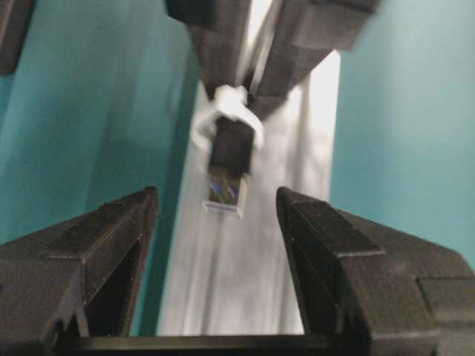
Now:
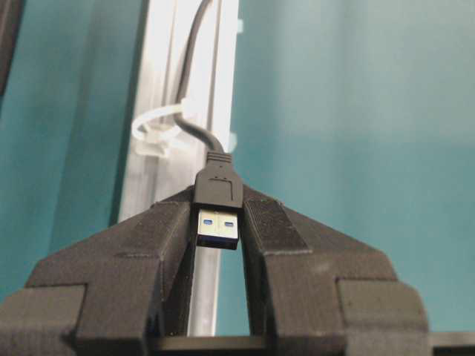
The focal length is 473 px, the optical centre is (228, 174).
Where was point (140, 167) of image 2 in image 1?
[199, 193]
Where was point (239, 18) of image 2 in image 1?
out of view
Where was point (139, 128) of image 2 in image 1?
[201, 136]
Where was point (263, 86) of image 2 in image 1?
[373, 83]
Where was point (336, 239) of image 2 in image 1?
on the gripper
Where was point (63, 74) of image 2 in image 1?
[96, 50]
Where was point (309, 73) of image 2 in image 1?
[439, 68]
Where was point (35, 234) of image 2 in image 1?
hidden
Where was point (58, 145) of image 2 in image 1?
[83, 151]
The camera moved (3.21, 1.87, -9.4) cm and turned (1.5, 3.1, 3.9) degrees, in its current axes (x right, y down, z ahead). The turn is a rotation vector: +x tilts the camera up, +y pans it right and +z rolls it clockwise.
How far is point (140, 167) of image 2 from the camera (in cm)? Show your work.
In image 1: (199, 193)
Lens distortion: small
Without the rotation = (199, 193) rotated by (-1.5, -3.1, -3.9) degrees = (175, 208)
Disparity in y = 208 − 167 = 41 px
Pixels from centre = 208 − 174 = 34 px
Depth = (focal length × move down − pixels from centre × move ahead) ÷ disparity = (473 × 1.87 − 34 × (-9.4)) ÷ 41 = (884.51 − (-319.6)) ÷ 41 = 1204.11 ÷ 41 = 29.4 cm
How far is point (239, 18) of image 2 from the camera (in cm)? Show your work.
In image 1: out of view, so can't triangulate
Depth by eye ≈ 35.0 cm
